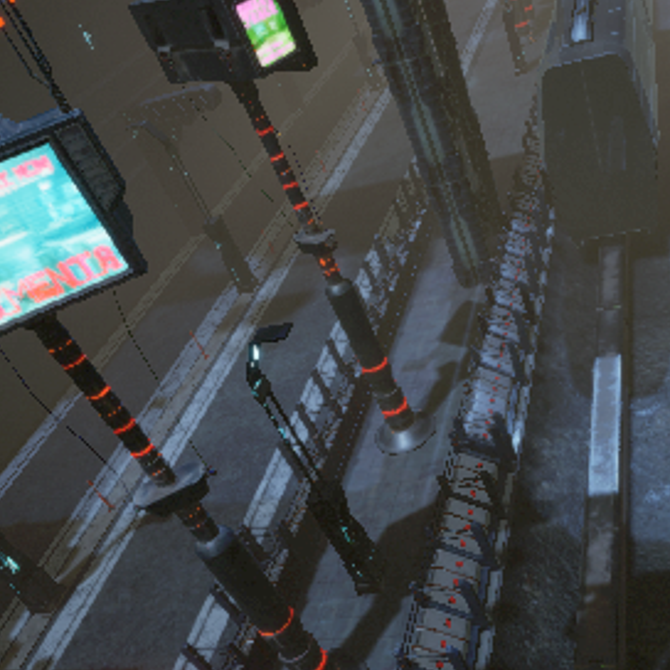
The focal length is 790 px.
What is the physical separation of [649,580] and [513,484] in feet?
10.5

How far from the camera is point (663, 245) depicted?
2165cm

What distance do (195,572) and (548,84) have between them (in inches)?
544

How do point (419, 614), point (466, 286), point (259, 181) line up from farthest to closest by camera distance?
1. point (259, 181)
2. point (466, 286)
3. point (419, 614)

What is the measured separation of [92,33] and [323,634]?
23491 mm

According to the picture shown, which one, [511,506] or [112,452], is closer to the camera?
[511,506]

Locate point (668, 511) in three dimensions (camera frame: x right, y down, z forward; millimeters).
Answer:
(6456, 3398, 14095)

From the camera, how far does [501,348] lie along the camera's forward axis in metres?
16.8

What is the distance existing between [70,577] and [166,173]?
56.5ft

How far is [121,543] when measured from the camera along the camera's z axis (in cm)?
1845

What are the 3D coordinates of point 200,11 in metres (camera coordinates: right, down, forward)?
(-1.76, -4.57, 12.61)

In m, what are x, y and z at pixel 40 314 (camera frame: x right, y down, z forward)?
(-2.77, -0.14, 8.56)

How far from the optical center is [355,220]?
92.6 feet

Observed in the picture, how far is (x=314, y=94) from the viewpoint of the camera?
43142mm

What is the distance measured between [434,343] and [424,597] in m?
8.80

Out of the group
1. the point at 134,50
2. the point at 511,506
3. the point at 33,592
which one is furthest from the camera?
the point at 134,50

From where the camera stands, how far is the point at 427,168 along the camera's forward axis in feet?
65.5

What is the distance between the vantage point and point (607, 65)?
18.6 metres

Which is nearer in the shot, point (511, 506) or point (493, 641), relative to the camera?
point (493, 641)

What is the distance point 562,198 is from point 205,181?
1772 cm

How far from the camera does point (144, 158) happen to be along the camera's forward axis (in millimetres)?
31039

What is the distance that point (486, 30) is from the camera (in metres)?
41.8

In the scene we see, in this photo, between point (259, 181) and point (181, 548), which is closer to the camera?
point (181, 548)
